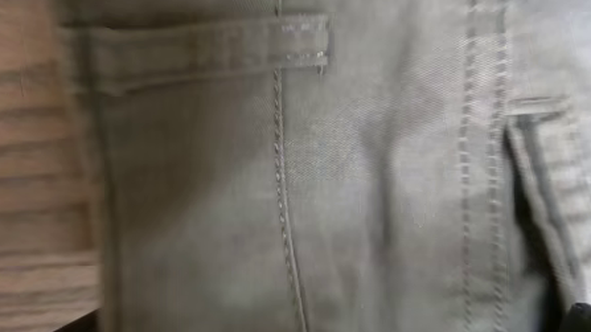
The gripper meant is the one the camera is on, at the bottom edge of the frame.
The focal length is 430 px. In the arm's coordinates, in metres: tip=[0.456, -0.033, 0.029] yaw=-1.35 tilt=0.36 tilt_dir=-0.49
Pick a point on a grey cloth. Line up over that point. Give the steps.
Grey cloth: pixel (327, 73)
Where the gripper would land: (336, 274)
Offset right in the picture ≈ -0.001 m
Offset up in the picture ≈ 0.054 m
Picture right, in the arm's axes = (cos(yaw), sin(yaw)) = (cos(-1.35), sin(-1.35)) = (0.219, -0.976)
Picture up, in the arm's axes = (-sin(yaw), cos(yaw)) = (0.976, 0.219)
Move = offset right × picture right + offset up × picture up = -0.001 × (0.219, -0.976) + 0.054 × (0.976, 0.219) = (0.052, 0.013) m
Goal = tip + move = (0.456, -0.033) + (0.052, 0.013) = (0.508, -0.020) m
Distance to move = √(0.052² + 0.013²) = 0.054 m
Lined up before moving (within 0.02 m)? 0.054 ≥ 0.02, so no
